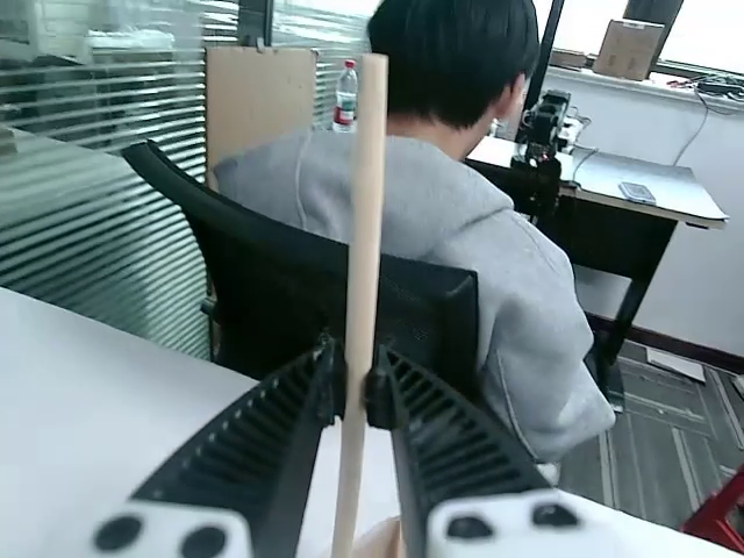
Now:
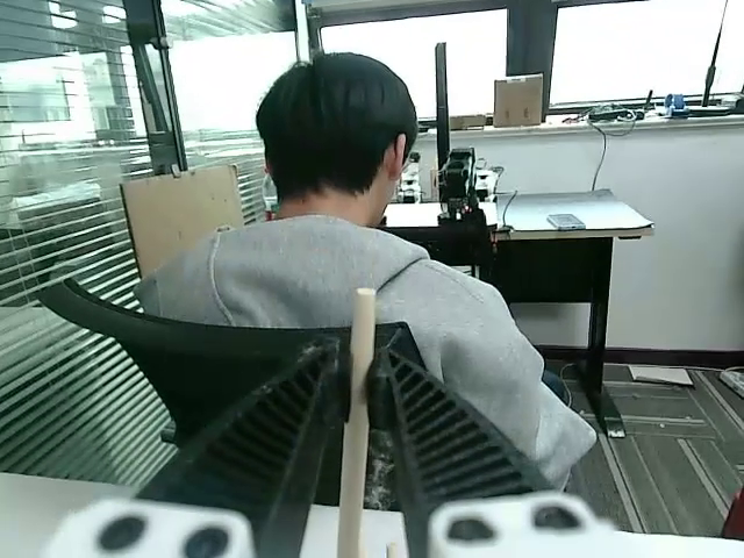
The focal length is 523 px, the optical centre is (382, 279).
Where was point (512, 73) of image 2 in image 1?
[631, 17]
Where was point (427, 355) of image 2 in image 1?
[484, 307]
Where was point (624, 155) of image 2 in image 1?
[721, 136]
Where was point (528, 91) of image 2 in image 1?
[642, 40]
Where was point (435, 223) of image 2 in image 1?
[507, 164]
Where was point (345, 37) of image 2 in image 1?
out of view
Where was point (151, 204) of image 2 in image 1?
[230, 72]
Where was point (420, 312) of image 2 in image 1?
[492, 263]
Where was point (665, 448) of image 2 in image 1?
[657, 432]
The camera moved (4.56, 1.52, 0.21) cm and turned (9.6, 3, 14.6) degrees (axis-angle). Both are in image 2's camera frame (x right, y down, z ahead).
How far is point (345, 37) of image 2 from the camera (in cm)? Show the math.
In image 1: out of view, so can't triangulate
Estimated depth ≈ 214.4 cm
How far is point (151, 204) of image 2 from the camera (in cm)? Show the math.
In image 1: (230, 72)
Lens distortion: small
With the camera's turn undone = (230, 72) rotated by (-9.6, -3, -14.6) degrees = (172, 211)
Parallax in x = 172 - 151 = 21 px
Pixels from centre = 172 - 382 = -210 px
Depth = (focal length × move right - pixels from centre × move ahead) / parallax = (523 × 4.56 - (-210) × 0.21) / 21 = (2384.88 - (-44.1)) / 21 = 2428.98 / 21 = 115.7 cm
